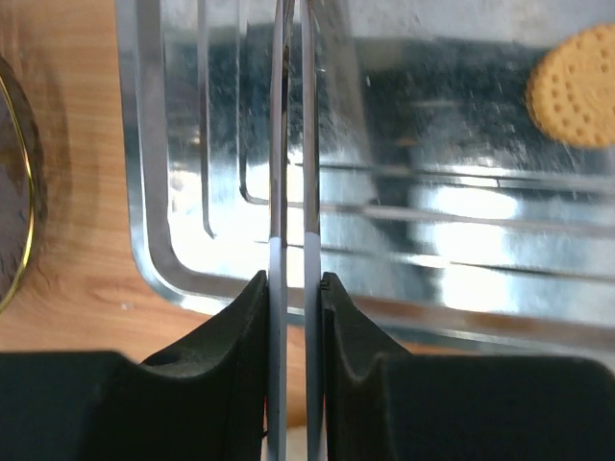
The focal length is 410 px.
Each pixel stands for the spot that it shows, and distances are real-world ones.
Distance (the point at (x=482, y=372), the point at (x=54, y=27)): 0.286 m
Distance (the point at (x=572, y=19), the point at (x=190, y=137)): 0.188 m
Distance (the point at (x=339, y=28), the point at (x=428, y=335)): 0.159 m
the point at (x=572, y=19) depth value: 0.169 m
depth at the point at (x=428, y=335): 0.213 m
